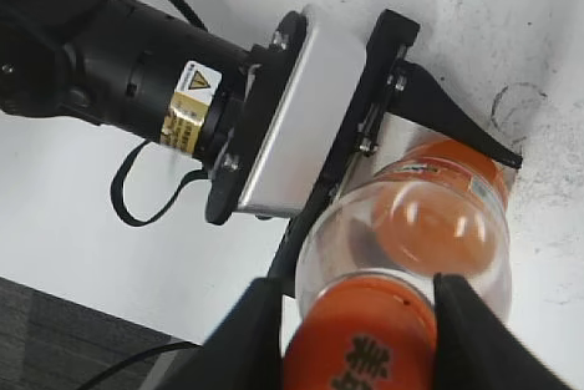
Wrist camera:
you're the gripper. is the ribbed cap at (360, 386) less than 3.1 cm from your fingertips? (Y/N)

Y

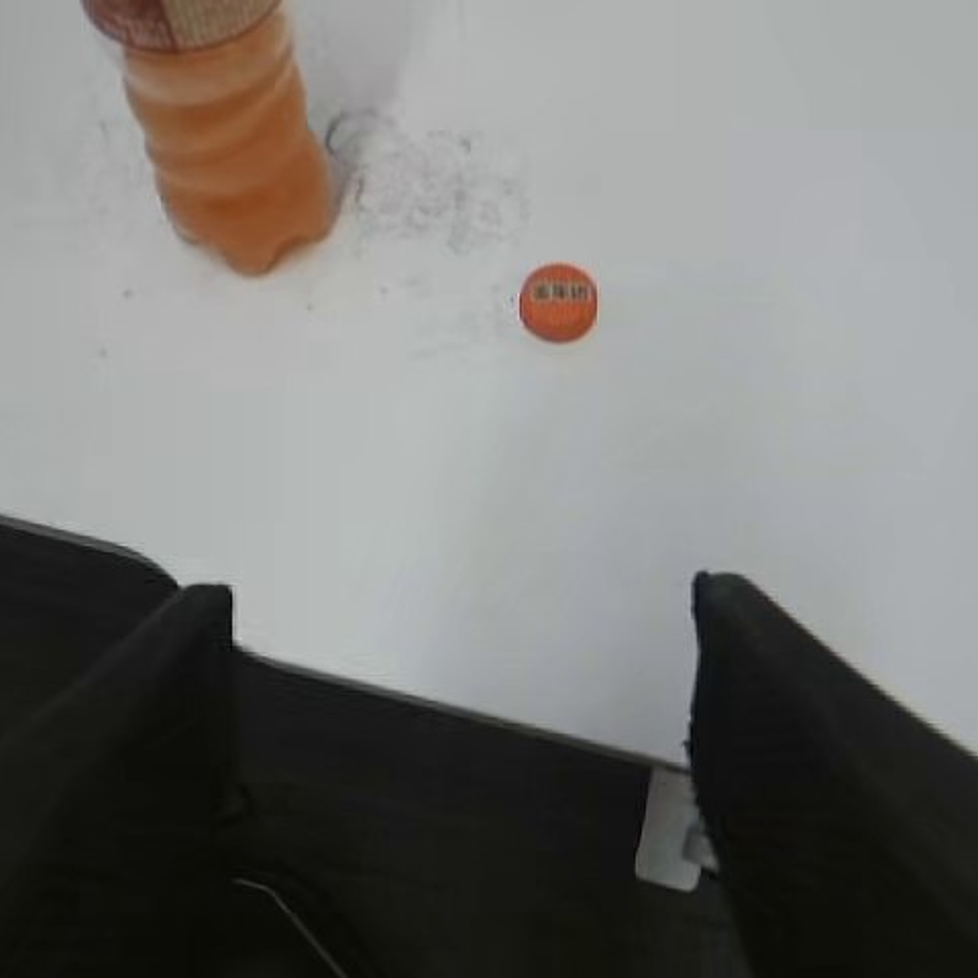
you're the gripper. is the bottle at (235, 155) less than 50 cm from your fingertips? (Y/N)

Y

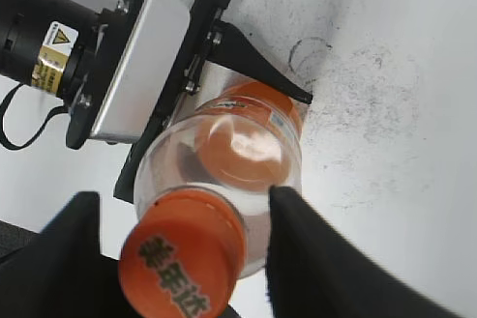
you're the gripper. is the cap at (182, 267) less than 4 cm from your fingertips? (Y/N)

Y

